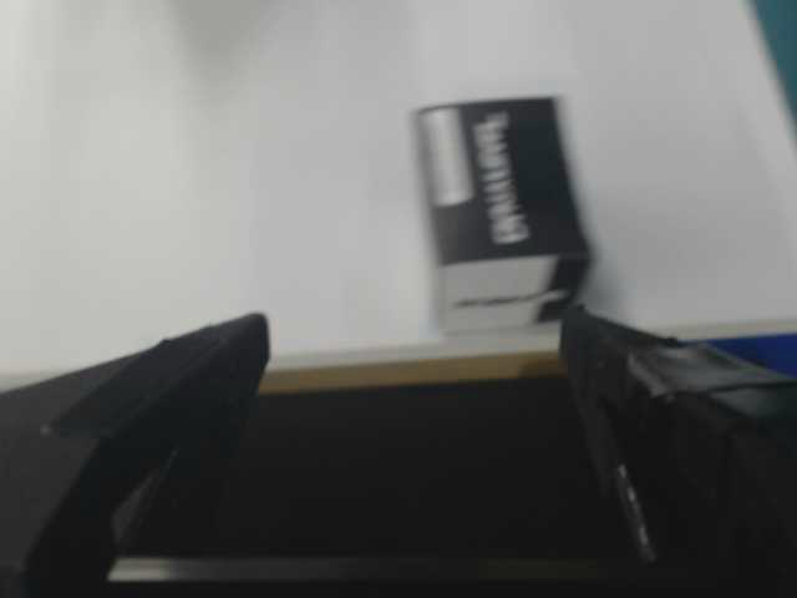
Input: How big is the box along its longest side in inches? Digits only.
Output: 3.1
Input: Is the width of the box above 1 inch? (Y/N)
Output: Y.
